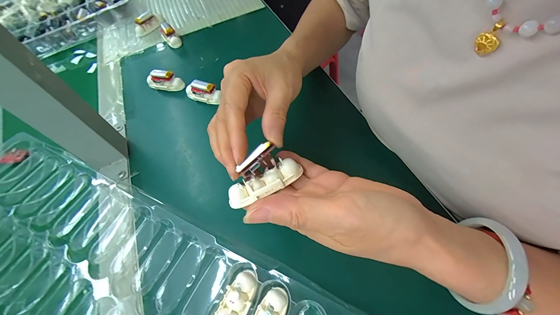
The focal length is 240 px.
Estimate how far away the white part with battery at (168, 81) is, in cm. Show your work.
Endpoints: (146, 78), (185, 83)
True size ≈ 6.1 cm
Size in the image = √((185 − 146)² + (83 − 78)²) = 39 px
Distance = focal length × true size / size in the image = 240 × 6.1 / 39 = 37.5 cm
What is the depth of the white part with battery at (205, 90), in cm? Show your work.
Endpoints: (186, 87), (220, 96)
True size ≈ 5.2 cm
Size in the image = √((220 − 186)² + (96 − 87)²) = 35 px
Distance = focal length × true size / size in the image = 240 × 5.2 / 35 = 35.7 cm
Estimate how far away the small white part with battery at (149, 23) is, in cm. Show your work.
Endpoints: (136, 36), (163, 18)
True size ≈ 6.3 cm
Size in the image = √((163 − 136)² + (36 − 18)²) = 32 px
Distance = focal length × true size / size in the image = 240 × 6.3 / 32 = 47.2 cm
